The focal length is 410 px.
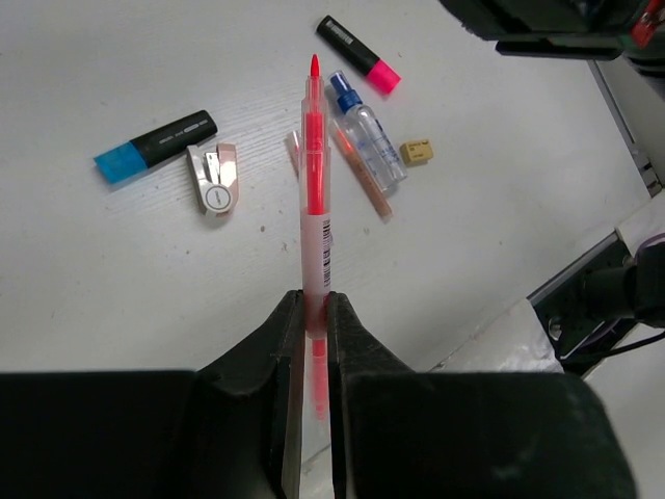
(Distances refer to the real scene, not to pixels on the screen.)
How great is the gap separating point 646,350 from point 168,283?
61.7cm

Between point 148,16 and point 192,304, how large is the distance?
10.59 inches

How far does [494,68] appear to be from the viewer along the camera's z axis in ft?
1.738

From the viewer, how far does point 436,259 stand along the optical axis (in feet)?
1.475

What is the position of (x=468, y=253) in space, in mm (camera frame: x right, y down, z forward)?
(152, -3, 467)

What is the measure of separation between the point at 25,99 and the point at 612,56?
398 millimetres

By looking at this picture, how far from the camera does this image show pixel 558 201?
0.535 meters

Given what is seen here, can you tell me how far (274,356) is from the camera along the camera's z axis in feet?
0.283

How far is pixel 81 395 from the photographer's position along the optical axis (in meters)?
0.033

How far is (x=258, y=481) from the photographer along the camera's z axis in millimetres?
64

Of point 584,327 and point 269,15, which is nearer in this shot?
point 269,15

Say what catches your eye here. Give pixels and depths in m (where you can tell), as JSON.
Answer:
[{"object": "thin salmon-pink plastic pen", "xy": [315, 178], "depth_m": 0.124}, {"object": "tiny tan block", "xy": [417, 152], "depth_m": 0.447}, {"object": "white table", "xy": [114, 301], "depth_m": 0.329}, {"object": "pink-white eraser", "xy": [216, 179], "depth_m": 0.351}, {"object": "small clear blue-capped bottle", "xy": [366, 140]}]

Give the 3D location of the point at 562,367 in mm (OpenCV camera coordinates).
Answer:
(281, 138, 498)

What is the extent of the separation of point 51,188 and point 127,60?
5.22 inches

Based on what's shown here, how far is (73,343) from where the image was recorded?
313 millimetres

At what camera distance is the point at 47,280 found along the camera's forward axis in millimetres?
314

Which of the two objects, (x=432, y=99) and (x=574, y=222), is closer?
(x=432, y=99)

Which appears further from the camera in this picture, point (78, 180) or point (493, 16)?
point (78, 180)
